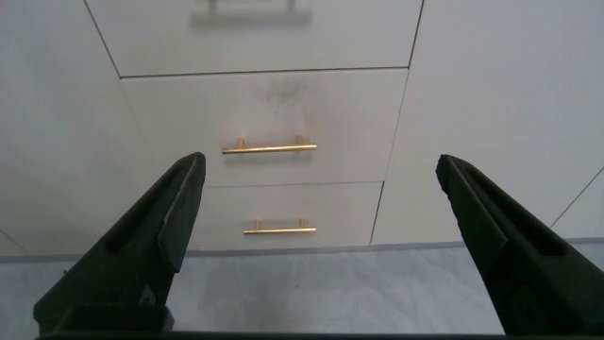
### What's the range from the camera to pixel (383, 81)?
47.1 cm

### ok so pixel (392, 261) and pixel (150, 118), which one is further away from the camera in this shot
pixel (392, 261)

### Along the viewing direction, how far away is pixel (40, 96)?
45.2 cm

### Which of pixel (385, 93) or pixel (431, 319) is the shorter distance from the camera?
pixel (385, 93)

### What distance is pixel (246, 222) from the camera at?
70.0 cm

### Could you tell me how far apart pixel (431, 319) and pixel (40, 96) really are?
82.6 cm

